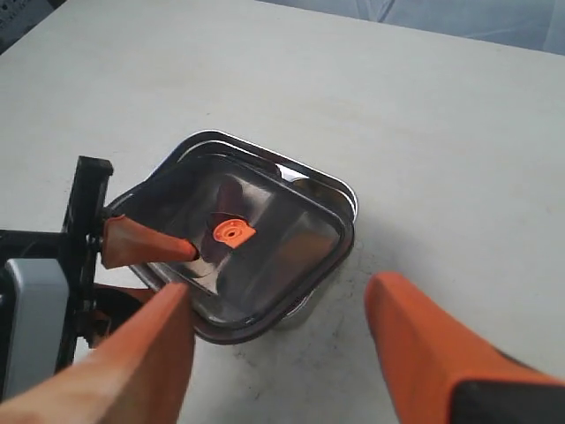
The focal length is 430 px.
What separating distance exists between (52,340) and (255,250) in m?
0.181

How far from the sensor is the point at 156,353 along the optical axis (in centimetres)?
8.3

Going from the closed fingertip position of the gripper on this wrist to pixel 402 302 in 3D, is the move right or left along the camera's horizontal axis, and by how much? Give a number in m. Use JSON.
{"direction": "right", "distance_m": 0.025}

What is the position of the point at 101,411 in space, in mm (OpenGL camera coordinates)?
(-26, -31, -63)

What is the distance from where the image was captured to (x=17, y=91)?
74.7 centimetres

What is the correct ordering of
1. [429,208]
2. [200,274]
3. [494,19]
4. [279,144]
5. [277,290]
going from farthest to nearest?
[494,19]
[279,144]
[429,208]
[200,274]
[277,290]

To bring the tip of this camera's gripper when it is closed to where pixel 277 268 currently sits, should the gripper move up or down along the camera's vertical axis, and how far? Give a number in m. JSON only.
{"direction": "down", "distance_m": 0.028}

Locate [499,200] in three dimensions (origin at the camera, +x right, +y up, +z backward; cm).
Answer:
(20.8, -0.5, -41.9)

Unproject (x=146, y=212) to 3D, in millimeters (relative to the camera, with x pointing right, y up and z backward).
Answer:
(-135, -18, -439)

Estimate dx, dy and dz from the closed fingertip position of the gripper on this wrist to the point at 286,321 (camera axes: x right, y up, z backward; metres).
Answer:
(0.003, -0.082, -0.279)

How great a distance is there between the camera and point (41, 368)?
23.3cm

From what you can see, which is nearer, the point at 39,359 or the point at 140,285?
the point at 39,359

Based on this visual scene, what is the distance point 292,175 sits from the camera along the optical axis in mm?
434

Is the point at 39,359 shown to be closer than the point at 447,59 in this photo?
Yes

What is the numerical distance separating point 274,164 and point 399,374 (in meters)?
0.370

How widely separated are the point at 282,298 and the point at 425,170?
218 mm

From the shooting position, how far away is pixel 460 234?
0.409 m

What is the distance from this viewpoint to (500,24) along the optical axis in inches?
23.07

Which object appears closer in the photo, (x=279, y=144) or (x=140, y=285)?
(x=140, y=285)

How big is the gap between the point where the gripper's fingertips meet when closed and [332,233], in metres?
0.257

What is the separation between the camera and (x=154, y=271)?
0.388 meters

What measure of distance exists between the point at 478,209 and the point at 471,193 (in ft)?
0.063

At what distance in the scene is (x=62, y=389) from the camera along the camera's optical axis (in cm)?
7.0

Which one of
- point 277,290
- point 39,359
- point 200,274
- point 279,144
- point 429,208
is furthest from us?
point 279,144

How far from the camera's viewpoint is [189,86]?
0.644m

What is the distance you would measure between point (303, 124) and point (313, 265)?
0.774 feet

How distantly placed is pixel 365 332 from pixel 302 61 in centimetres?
55.5
